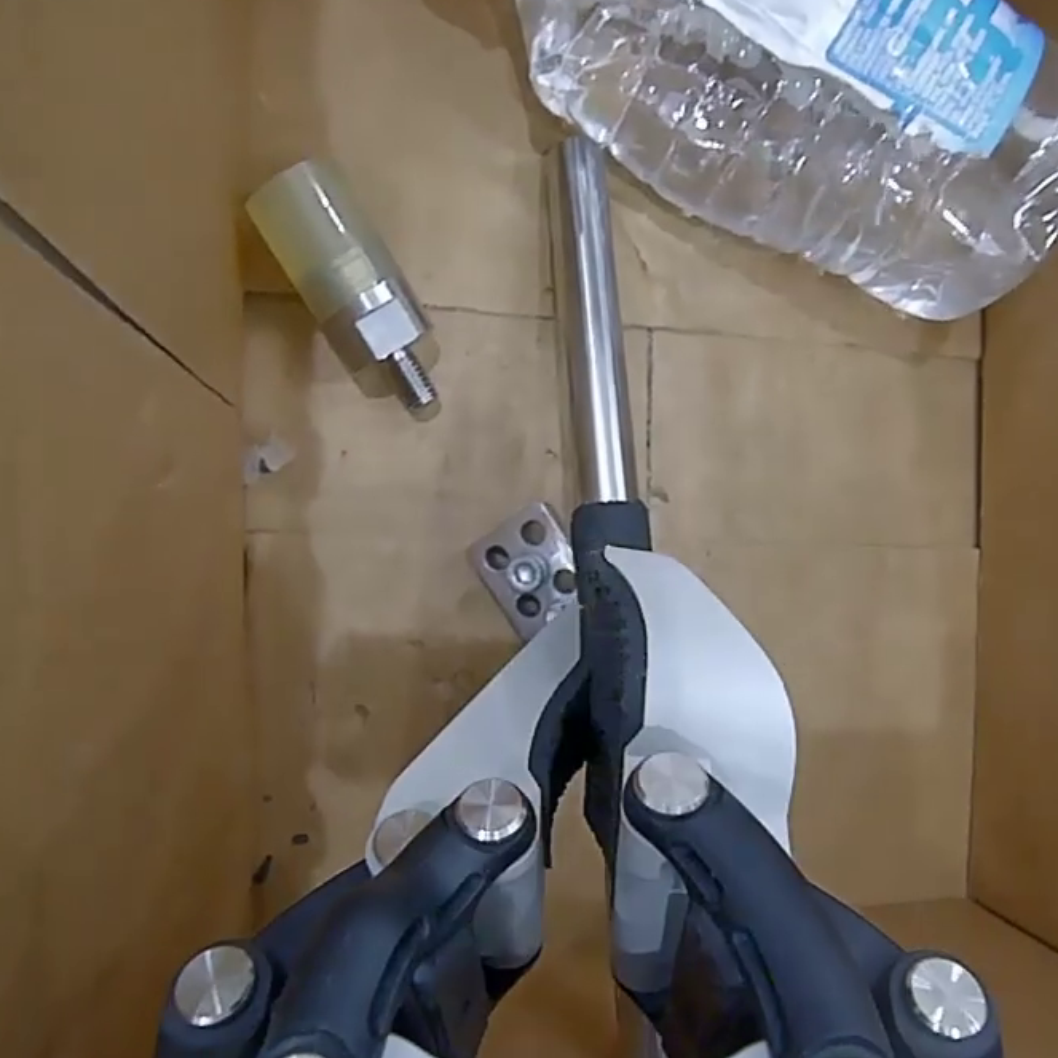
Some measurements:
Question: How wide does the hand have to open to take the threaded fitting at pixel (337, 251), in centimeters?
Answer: About 2.3 centimeters, judging by the image.

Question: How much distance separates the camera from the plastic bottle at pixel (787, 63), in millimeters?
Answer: Around 170 millimeters.

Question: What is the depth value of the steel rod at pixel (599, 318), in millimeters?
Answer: Approximately 193 millimeters.

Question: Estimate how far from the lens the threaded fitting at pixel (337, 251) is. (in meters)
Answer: Roughly 0.181 meters from the viewpoint.

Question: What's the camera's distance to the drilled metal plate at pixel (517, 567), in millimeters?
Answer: The drilled metal plate at pixel (517, 567) sits about 202 millimeters away.

